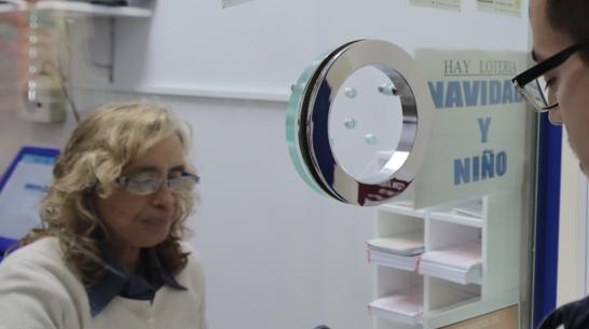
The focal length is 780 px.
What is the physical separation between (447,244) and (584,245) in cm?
31

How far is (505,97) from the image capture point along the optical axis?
5.01 feet

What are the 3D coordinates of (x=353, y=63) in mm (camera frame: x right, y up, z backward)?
(91, 152, -1178)

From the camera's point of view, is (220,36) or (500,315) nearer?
(500,315)

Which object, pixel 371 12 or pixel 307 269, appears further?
pixel 307 269

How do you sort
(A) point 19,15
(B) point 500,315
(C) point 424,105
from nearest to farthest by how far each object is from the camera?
(C) point 424,105, (B) point 500,315, (A) point 19,15

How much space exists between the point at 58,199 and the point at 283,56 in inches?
26.6

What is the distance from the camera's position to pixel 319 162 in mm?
1164

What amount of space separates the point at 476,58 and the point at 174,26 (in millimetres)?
856

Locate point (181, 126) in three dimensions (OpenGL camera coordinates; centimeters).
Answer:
(-22, 8, -165)

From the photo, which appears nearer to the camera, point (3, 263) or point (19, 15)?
point (3, 263)

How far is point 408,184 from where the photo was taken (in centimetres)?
130

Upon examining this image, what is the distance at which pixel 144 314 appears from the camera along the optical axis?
1.62 m

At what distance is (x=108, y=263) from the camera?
1.56 m

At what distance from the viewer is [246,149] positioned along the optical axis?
6.75ft

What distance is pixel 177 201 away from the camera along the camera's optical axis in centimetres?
164

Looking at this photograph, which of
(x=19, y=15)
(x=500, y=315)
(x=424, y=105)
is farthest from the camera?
(x=19, y=15)

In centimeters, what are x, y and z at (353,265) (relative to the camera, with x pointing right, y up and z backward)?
(16, -27, -207)

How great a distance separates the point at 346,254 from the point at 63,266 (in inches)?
31.5

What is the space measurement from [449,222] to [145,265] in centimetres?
64

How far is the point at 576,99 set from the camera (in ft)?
2.57

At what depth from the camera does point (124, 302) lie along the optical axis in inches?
62.6

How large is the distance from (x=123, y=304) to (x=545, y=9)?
1.08m
